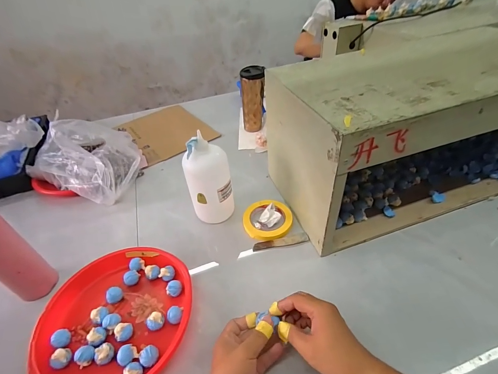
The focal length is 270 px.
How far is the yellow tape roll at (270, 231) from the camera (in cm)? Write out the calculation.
Endpoints: (242, 220), (293, 220)
Physical span ≈ 11.3 cm
Span in pixels = 293 - 242 = 51 px
Distance from the camera = focal length · physical span / span in pixels = 270 · 11.3 / 51 = 59.8 cm
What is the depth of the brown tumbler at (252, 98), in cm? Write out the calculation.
Endpoints: (252, 65), (252, 132)
Physical span ≈ 21.2 cm
Span in pixels = 132 - 65 = 67 px
Distance from the camera = focal length · physical span / span in pixels = 270 · 21.2 / 67 = 85.4 cm
